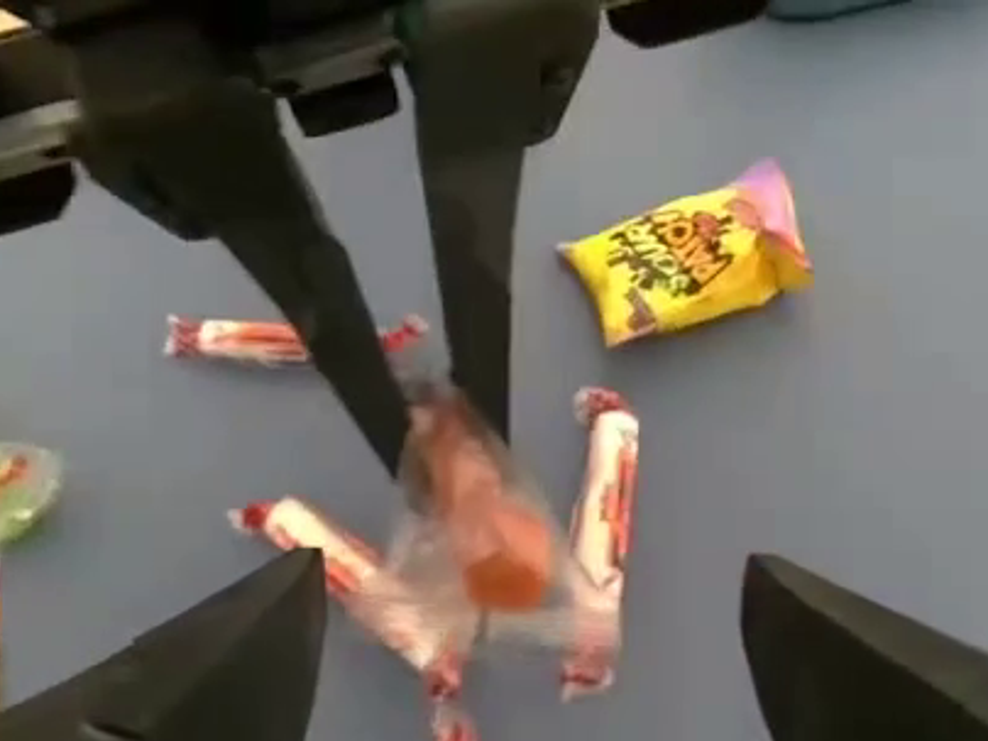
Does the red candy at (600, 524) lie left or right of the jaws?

Right, judging by the image.

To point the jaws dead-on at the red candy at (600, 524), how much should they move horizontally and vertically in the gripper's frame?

You'd move 22 millimeters right and 31 millimeters down.

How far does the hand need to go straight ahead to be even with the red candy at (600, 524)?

About 79 millimeters, forward only.

